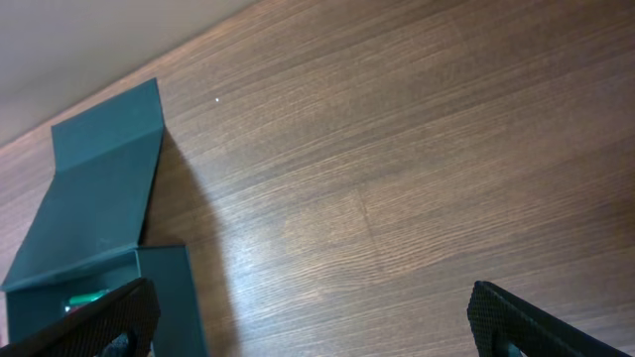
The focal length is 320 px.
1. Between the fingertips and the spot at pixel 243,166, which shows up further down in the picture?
the fingertips
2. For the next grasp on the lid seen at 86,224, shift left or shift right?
left
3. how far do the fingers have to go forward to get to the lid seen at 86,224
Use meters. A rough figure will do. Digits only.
0.25
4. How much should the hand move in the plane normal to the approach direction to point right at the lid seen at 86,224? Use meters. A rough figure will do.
0.27 left, 0.14 down
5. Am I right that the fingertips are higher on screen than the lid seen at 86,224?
no
